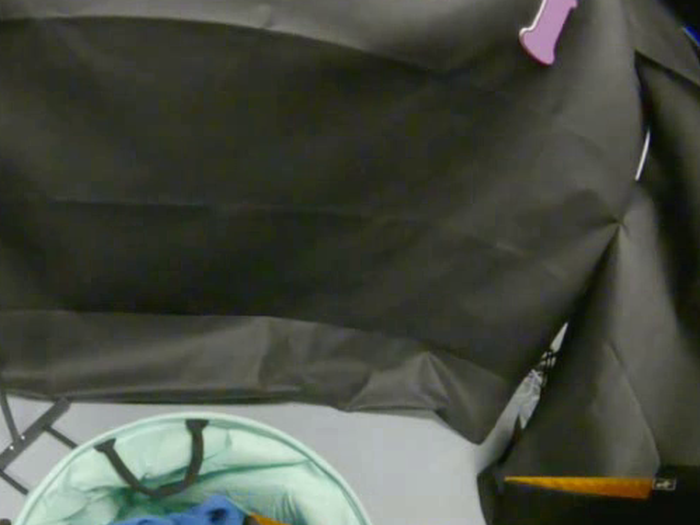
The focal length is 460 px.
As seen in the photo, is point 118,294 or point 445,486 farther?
point 445,486

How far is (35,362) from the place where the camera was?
2.051ft

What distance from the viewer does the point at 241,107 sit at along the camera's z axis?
57.8cm

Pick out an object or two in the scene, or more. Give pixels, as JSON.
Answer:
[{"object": "hamper", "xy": [79, 494]}]

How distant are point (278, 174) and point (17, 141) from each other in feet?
1.241

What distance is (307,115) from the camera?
62.2 cm

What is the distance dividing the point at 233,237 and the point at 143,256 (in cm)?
14.6

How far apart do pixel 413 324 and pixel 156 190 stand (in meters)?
0.612

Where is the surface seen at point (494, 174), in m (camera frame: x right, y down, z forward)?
(0.285, -0.184, 0.796)

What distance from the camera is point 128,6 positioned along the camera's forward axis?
17.43 inches

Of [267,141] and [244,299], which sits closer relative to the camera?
[267,141]

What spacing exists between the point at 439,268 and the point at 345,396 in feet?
1.196

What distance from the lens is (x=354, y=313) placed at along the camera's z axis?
2.886ft

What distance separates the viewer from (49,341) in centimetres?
63.3

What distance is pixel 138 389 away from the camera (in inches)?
27.71

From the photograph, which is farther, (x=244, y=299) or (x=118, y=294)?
(x=244, y=299)

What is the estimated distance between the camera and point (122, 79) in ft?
1.611

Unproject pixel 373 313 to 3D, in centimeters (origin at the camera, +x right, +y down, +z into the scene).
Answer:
(5.0, 11.1, 90.1)
